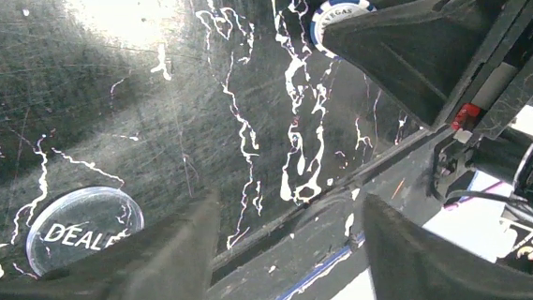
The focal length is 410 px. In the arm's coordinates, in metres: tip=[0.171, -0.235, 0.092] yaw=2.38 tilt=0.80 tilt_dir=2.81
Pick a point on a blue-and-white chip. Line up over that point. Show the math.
Blue-and-white chip: pixel (347, 7)
Where the gripper would land: (179, 124)
Offset right in the picture ≈ 0.099 m
Offset up in the picture ≈ 0.043 m
Picture right, in the arm's axes = (cos(yaw), sin(yaw)) = (cos(2.38), sin(2.38)) = (-0.724, 0.690)
Picture up, in the arm's axes = (-sin(yaw), cos(yaw)) = (-0.690, -0.724)
Move = offset right * picture right + offset up * picture up = 0.099 * (-0.724, 0.690) + 0.043 * (-0.690, -0.724) = (-0.101, 0.037) m
New position = tip + move = (0.171, -0.235) + (-0.101, 0.037) = (0.070, -0.198) m
Length of the move = sqrt((-0.101)^2 + 0.037^2) = 0.108 m
Lined up before the move (within 0.02 m)? 0.108 >= 0.02, so no
